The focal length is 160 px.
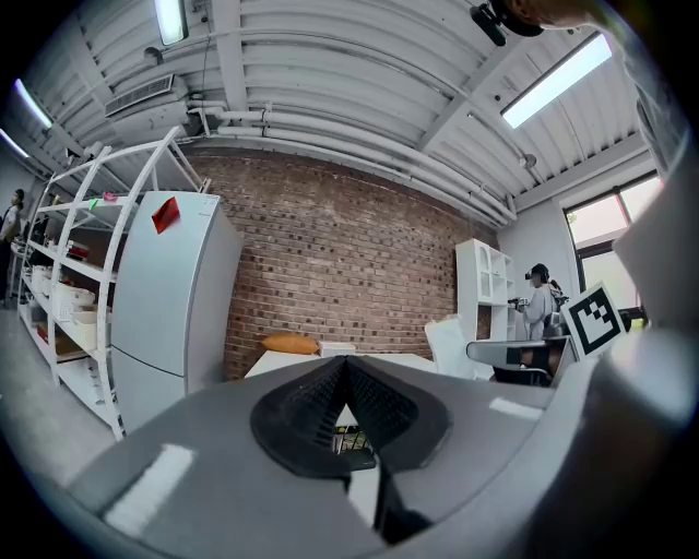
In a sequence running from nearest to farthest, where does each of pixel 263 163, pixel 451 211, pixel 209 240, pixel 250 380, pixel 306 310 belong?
pixel 250 380
pixel 209 240
pixel 306 310
pixel 263 163
pixel 451 211

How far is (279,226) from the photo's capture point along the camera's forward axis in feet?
4.269

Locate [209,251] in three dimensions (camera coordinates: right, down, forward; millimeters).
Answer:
(-674, -125, 662)

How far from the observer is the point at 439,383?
0.065 meters

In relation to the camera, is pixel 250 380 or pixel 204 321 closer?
pixel 250 380

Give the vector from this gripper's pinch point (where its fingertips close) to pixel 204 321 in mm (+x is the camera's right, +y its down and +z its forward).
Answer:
(-760, 181, 585)

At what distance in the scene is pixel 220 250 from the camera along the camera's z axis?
0.778m

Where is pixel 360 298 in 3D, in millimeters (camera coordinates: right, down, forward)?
(116, 184, 1403)

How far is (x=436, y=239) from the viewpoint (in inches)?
71.13

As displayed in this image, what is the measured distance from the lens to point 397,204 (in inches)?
67.67

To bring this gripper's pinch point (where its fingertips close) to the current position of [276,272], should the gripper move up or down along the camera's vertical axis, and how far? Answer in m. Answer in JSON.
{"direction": "up", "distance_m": 0.092}

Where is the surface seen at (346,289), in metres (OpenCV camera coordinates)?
(-0.006, 0.106, 1.378)

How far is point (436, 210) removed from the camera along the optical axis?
6.298 ft

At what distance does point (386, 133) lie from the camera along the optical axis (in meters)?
1.506

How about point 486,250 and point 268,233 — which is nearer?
point 268,233

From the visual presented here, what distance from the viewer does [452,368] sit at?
0.190m

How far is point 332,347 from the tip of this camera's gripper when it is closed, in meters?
1.097

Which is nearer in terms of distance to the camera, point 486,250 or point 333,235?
point 333,235

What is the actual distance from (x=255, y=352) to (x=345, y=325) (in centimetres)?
74.2

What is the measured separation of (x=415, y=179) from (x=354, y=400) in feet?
7.014

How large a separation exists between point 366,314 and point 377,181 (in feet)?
4.785

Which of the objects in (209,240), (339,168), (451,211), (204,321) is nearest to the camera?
(209,240)

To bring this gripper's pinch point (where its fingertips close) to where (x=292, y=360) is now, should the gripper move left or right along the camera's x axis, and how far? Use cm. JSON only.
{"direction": "left", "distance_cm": 33.9}

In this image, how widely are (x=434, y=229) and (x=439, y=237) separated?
0.116 m

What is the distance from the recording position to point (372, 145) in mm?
1431

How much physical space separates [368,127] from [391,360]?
2.339 meters

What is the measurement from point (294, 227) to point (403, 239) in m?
1.085
